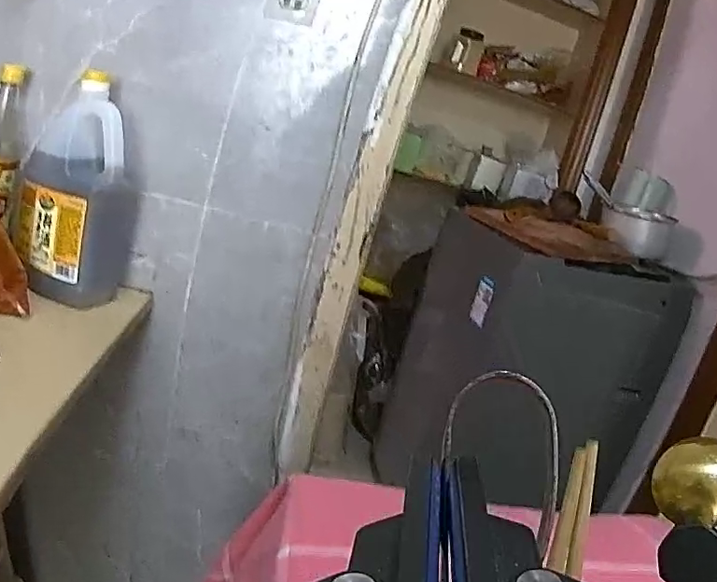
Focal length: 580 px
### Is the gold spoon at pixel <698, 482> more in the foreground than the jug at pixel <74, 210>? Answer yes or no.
Yes.

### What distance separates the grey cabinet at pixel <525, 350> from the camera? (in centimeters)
Approximately 114.7 cm.

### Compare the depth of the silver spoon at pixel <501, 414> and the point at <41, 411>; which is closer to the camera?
The point at <41, 411>.

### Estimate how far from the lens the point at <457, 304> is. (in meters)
Approximately 1.332 m.

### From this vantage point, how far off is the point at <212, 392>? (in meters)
Approximately 0.731 m.

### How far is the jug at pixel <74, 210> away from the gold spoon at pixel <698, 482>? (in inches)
Approximately 23.2 in.

